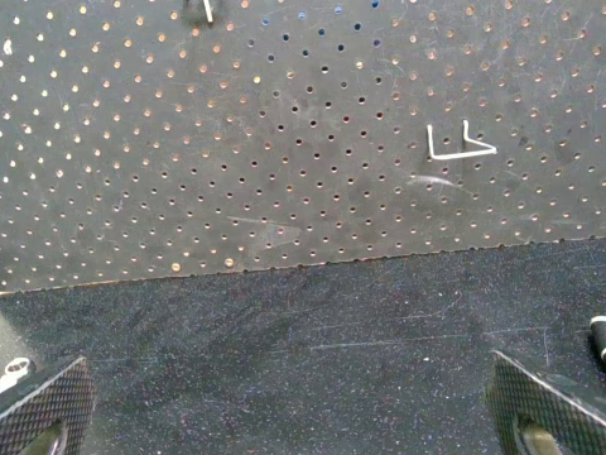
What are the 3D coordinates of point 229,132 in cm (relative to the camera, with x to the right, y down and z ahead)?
(-6.0, -7.7, 32.8)

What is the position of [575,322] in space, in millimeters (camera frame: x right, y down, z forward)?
(190, 67, 296)

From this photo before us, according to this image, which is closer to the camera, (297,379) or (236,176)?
(297,379)

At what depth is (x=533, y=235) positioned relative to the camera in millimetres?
374

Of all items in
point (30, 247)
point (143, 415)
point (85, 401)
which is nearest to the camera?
point (85, 401)

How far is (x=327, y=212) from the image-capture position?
363 mm

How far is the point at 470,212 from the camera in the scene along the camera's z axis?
0.364 meters

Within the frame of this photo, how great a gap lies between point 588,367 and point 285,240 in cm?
23.6

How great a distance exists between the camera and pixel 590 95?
319mm

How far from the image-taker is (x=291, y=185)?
350 mm

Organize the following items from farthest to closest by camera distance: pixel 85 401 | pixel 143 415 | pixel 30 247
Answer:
pixel 30 247, pixel 143 415, pixel 85 401

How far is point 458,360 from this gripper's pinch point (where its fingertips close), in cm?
21.9

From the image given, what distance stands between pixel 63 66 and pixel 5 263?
211mm

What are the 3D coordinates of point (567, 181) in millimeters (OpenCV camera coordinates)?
(219, -38, 350)

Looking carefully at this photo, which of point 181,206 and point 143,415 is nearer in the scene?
point 143,415

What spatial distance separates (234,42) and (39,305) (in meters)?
0.307

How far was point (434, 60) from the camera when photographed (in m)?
0.306

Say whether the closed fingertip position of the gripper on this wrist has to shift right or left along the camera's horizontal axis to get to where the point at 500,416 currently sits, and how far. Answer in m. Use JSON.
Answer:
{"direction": "right", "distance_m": 0.048}

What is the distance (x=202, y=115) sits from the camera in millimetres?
321

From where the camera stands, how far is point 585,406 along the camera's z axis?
0.071m

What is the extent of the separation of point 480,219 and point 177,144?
0.268 meters

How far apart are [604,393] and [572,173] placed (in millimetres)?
179

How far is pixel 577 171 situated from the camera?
0.346m

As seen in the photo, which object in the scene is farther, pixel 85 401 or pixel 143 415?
pixel 143 415

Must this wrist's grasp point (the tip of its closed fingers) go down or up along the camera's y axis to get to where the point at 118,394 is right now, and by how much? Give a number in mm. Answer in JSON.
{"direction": "down", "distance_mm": 83}

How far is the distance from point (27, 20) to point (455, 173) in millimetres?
351

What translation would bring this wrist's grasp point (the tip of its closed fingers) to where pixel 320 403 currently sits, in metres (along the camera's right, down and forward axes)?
(0.016, 0.076, 0.165)
